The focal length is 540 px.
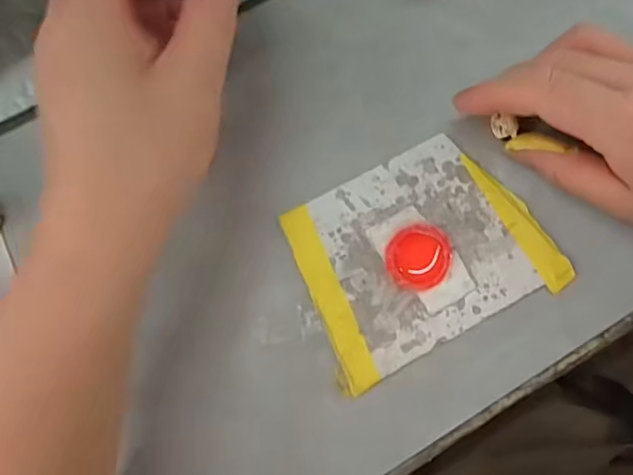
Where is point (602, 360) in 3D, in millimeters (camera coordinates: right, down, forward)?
(222, 97, 392)

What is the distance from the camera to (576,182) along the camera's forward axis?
223mm

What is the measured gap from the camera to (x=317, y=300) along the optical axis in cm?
26.2

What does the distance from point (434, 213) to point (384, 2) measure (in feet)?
0.387

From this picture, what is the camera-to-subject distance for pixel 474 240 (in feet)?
0.816

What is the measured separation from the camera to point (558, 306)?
23.6 cm

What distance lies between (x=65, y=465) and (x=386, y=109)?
18.9 cm

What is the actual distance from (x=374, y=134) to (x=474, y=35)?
78 millimetres

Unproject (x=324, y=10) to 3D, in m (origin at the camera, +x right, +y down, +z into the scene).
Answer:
(0.005, -0.120, 0.277)

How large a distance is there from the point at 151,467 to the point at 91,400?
0.262 ft

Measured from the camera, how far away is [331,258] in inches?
10.37

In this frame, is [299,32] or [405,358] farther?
[299,32]

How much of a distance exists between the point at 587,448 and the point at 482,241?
198 mm

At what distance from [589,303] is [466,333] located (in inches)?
2.34

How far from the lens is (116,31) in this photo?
0.212 metres

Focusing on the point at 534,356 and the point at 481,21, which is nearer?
the point at 534,356

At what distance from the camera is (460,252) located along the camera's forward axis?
0.250m

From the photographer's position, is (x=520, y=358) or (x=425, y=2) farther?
(x=425, y=2)

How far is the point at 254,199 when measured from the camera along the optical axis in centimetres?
27.3

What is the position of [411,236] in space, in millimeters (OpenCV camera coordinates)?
(46, -1, 248)

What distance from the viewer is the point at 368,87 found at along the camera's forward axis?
273 mm
